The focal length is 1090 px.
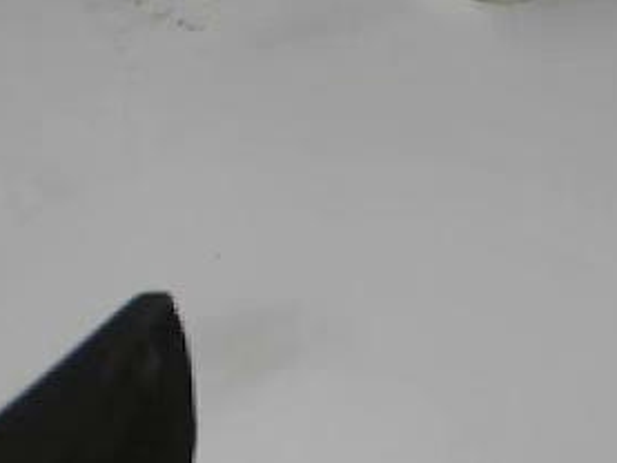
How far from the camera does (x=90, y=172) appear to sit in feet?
1.446

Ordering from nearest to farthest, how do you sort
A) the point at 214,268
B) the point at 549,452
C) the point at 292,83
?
the point at 549,452
the point at 214,268
the point at 292,83

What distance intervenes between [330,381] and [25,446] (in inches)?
11.08

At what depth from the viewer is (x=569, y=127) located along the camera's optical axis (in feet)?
1.336

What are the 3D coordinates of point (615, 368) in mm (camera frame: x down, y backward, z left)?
(45, -351, -100)

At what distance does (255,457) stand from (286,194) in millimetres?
102

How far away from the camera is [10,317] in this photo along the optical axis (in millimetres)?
409

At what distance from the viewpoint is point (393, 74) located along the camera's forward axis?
44.0 cm

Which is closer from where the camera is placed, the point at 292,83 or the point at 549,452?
the point at 549,452

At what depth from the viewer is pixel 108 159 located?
1.453 ft

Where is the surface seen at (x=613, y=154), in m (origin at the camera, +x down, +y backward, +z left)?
(-0.028, -0.397, -0.113)

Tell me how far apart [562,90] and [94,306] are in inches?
7.53

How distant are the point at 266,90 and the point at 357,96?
0.125 ft

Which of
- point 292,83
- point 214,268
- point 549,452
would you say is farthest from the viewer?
point 292,83

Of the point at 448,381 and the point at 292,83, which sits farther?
the point at 292,83

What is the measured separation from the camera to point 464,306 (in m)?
0.374

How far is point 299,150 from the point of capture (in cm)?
42.7

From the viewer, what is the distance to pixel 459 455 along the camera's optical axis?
34.6cm

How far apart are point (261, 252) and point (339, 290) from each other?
0.112ft

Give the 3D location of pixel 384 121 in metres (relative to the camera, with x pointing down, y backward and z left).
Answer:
(-0.043, -0.427, -0.029)

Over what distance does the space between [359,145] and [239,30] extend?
0.087 meters

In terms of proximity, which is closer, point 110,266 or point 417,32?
point 110,266

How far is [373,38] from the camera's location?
453mm
